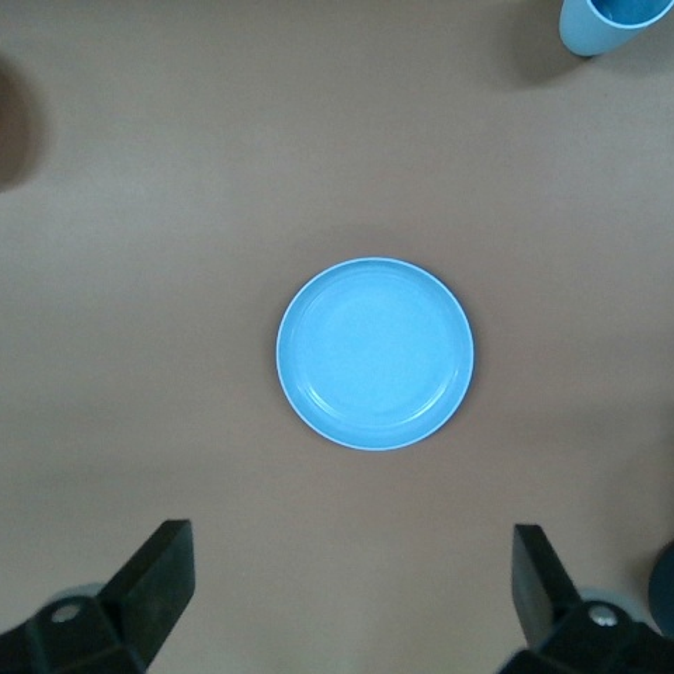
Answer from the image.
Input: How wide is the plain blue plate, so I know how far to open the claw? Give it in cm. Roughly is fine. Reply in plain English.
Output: The physical width of the plain blue plate comes out to 20 centimetres.
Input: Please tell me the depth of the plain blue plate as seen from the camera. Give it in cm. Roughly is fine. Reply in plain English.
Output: Relative to the camera, the plain blue plate sits at a depth of 56 centimetres.
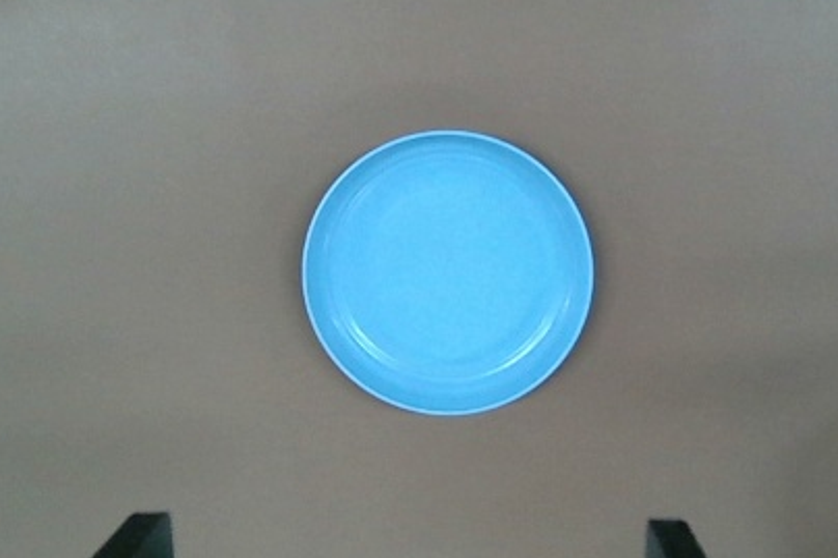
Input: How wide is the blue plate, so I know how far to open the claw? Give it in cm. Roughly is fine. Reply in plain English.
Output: The physical width of the blue plate comes out to 20 centimetres.
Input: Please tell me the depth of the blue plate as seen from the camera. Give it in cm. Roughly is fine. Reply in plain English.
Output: Relative to the camera, the blue plate sits at a depth of 56 centimetres.
